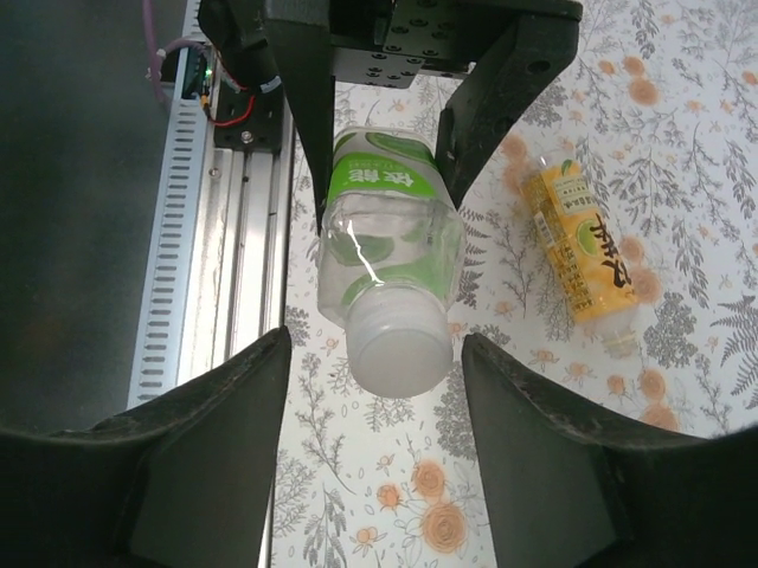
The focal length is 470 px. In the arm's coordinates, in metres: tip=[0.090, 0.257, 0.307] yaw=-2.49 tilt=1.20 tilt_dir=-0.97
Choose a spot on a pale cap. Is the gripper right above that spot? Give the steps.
Pale cap: at (404, 357)
Spot straight below the gripper: (375, 342)
Error right in the picture ≈ 0.008 m
Error up in the picture ≈ -0.006 m
Picture right, in the arm's axes = (cos(yaw), sin(yaw)) = (cos(-2.49), sin(-2.49)) = (-0.795, -0.606)
Picture up, in the arm's axes = (-sin(yaw), cos(yaw)) = (0.606, -0.795)
Move = error right × picture right + error up × picture up = 0.008 × (-0.795, -0.606) + (-0.006) × (0.606, -0.795) = (-0.010, 0.000) m
New position = tip + move = (0.090, 0.257) + (-0.010, 0.000) = (0.080, 0.257) m
Distance to move = √((-0.010)² + 0.000²) = 0.010 m
Lined up (within 0.02 m)? 0.010 < 0.02, so yes
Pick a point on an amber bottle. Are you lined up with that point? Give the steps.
Amber bottle: at (580, 243)
Spot straight below the gripper: (375, 342)
Error right in the picture ≈ 0.222 m
Error up in the picture ≈ 0.150 m
Picture right, in the arm's axes = (cos(yaw), sin(yaw)) = (cos(-2.49), sin(-2.49)) = (-0.795, -0.606)
Picture up, in the arm's axes = (-sin(yaw), cos(yaw)) = (0.606, -0.795)
Move = error right × picture right + error up × picture up = 0.222 × (-0.795, -0.606) + 0.150 × (0.606, -0.795) = (-0.086, -0.254) m
New position = tip + move = (0.090, 0.257) + (-0.086, -0.254) = (0.004, 0.003) m
Distance to move = √((-0.086)² + (-0.254)²) = 0.268 m
Lined up (within 0.02 m)? 0.268 ≥ 0.02, so no
